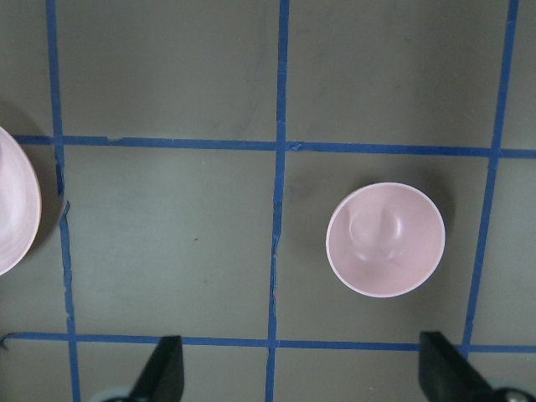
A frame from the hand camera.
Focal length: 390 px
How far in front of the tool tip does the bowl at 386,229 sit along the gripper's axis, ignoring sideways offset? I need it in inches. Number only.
11.5
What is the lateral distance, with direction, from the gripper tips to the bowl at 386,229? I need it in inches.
right 4.7
